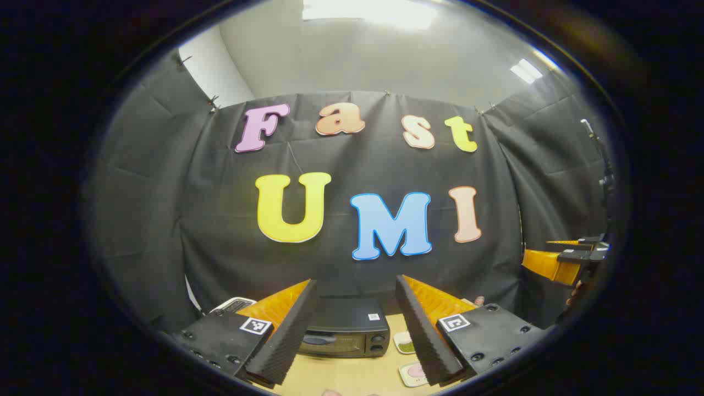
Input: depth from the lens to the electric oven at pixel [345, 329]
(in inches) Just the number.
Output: 14.3
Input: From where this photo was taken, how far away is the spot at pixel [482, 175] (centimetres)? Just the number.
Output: 81.9
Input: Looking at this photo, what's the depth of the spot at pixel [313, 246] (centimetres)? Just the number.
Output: 70.7
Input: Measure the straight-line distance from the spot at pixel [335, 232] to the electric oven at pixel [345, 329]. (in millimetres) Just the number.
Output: 447
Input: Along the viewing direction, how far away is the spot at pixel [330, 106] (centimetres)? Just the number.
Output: 85.6
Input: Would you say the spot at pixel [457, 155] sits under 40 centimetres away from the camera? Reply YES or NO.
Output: NO.
